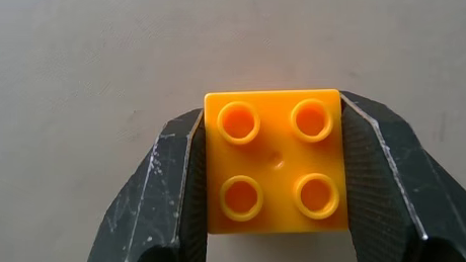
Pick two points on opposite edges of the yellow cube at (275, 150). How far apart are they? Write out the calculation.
Real span ~ 3.2 cm
Edge pixels: (273, 91), (278, 233)
Apparent span = sqrt((278 - 273)**2 + (233 - 91)**2) = 142 px
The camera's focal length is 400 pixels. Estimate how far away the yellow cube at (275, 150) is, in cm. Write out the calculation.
Distance from the camera = focal length * real span / apparent span = 400 * 3.2 / 142 = 9.0 cm
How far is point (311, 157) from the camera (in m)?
0.091
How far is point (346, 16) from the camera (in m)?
0.128
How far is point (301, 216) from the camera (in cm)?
8.9
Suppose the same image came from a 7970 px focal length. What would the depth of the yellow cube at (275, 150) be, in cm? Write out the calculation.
Distance from the camera = focal length * real span / apparent span = 7970 * 3.2 / 142 = 179.6 cm
